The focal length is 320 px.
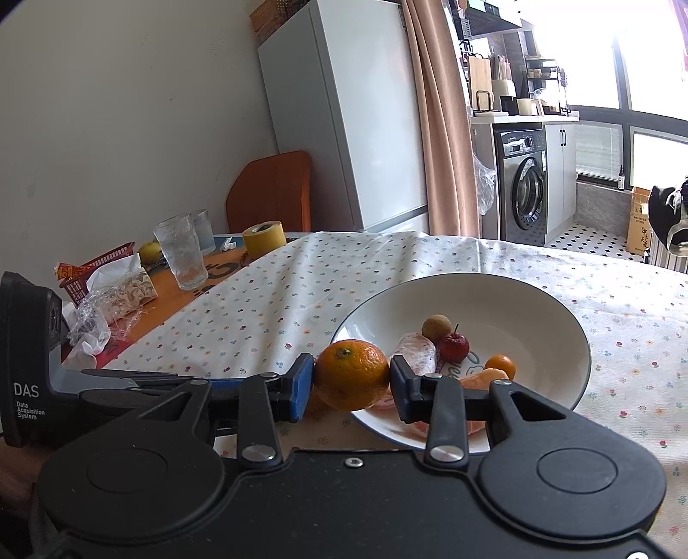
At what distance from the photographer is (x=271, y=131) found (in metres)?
1.298

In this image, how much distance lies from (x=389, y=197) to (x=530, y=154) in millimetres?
1082

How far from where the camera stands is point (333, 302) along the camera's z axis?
15.39 inches

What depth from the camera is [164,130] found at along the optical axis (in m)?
1.031

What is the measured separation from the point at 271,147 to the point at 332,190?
0.472 metres

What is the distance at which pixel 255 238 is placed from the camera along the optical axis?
568 mm

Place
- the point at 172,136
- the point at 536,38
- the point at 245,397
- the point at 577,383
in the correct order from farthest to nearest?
1. the point at 536,38
2. the point at 172,136
3. the point at 577,383
4. the point at 245,397

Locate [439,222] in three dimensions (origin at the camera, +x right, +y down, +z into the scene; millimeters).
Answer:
(340, -244, 1231)

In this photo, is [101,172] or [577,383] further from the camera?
[101,172]

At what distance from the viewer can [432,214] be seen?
121.6 centimetres

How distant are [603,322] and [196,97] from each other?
1.473 m

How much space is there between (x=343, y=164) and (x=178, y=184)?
70.4 centimetres

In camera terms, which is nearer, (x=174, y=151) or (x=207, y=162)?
(x=174, y=151)

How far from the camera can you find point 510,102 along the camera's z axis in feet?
5.053

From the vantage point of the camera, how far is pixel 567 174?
191.4 centimetres

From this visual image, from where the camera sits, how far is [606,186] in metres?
1.868

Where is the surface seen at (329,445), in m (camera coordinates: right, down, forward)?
(-0.017, 0.115, 0.209)

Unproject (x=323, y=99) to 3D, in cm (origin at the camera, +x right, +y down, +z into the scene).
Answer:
(-10.1, -61.3, 93.3)

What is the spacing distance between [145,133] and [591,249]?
264.7 centimetres

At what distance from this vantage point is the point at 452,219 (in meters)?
1.227

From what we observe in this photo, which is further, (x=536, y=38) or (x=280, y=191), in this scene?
(x=536, y=38)

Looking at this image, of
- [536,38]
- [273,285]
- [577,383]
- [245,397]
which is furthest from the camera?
[536,38]

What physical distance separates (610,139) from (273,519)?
2.885 metres
